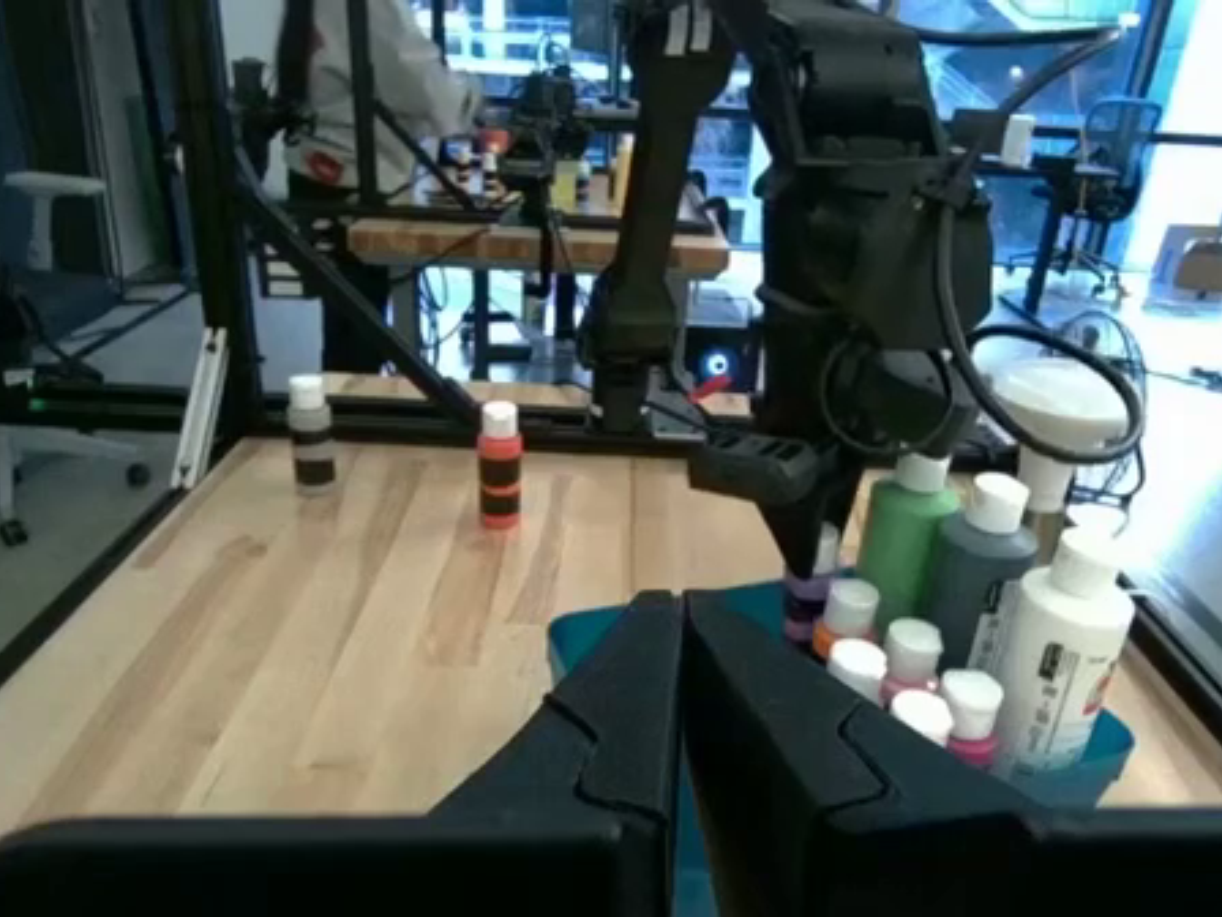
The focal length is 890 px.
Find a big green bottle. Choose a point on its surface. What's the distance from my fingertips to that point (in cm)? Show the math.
Where the fingertips would meet: at (697, 639), depth ~ 10.9 cm
Big green bottle: at (917, 500), depth ~ 48.1 cm
Forward = object depth - fingertip depth = 48.1 - 10.9 = 37.2 cm
Right of the fingertips ~ 15.6 cm
Down from the fingertips ~ -1.2 cm
Straight-line distance = sqrt(forward**2 + right**2 + down**2) = sqrt(37.2**2 + 15.6**2 + (-1.2)**2) = 40.4 cm
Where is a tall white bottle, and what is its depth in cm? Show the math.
Location: (1073, 612)
Edge pixels: (1027, 770), (1096, 534)
Size in the image = sqrt((1096 - 1027)**2 + (770 - 534)**2) = 246 px
Actual size ~ 11.4 cm
Depth = focal length * actual size / size in the image = 890 * 11.4 / 246 = 41.2 cm
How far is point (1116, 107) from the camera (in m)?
3.957
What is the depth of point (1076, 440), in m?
0.565
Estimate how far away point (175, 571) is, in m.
0.633
